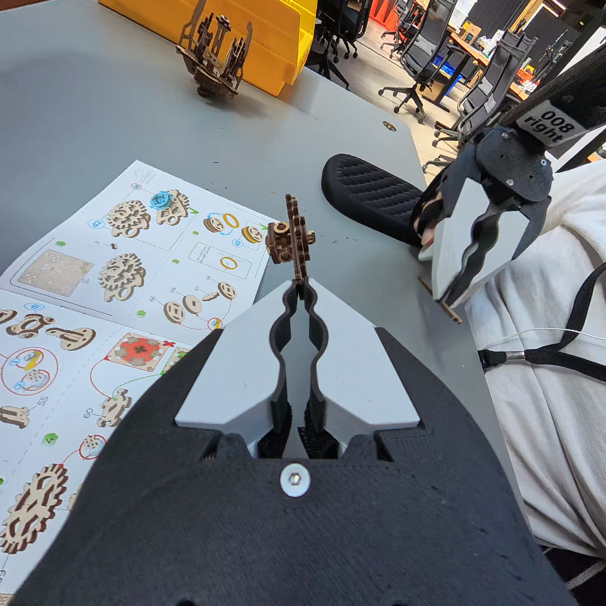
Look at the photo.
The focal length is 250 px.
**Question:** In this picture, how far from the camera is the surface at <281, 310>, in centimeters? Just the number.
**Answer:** 10.6

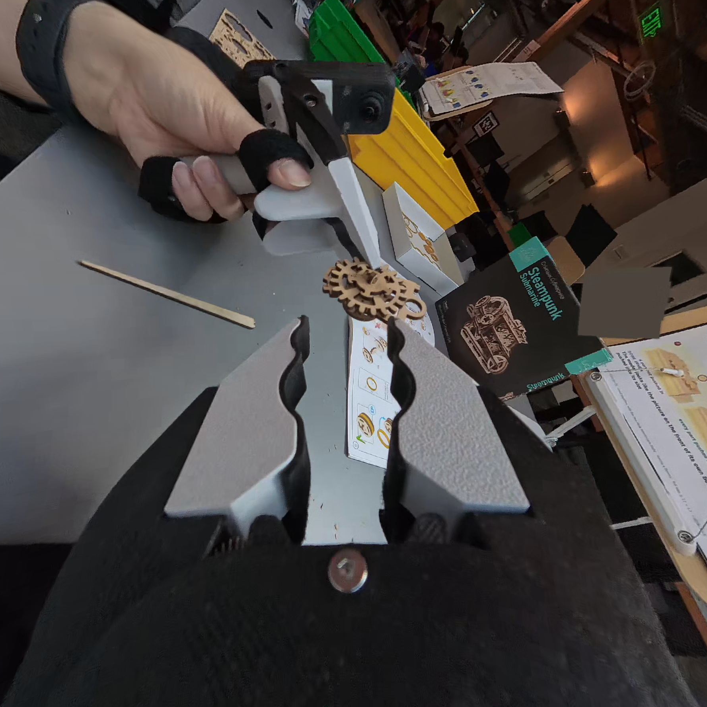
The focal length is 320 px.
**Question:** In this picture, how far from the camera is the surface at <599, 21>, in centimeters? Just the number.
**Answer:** 438.5

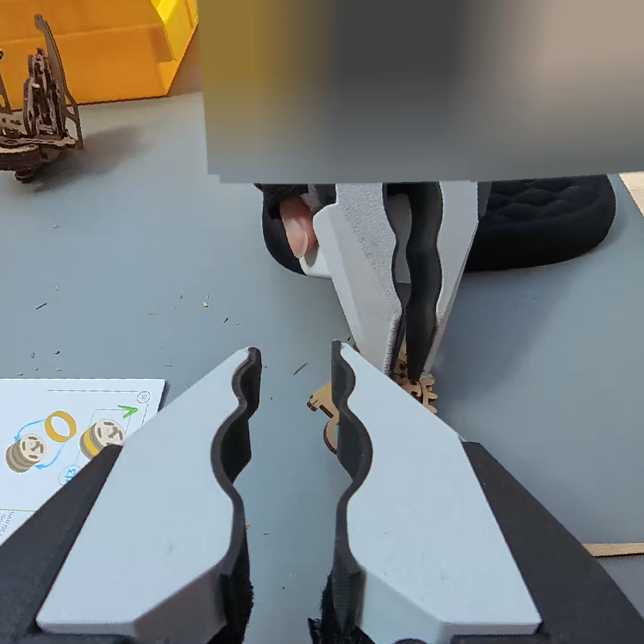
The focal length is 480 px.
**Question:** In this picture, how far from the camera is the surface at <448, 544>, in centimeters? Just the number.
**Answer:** 7.0

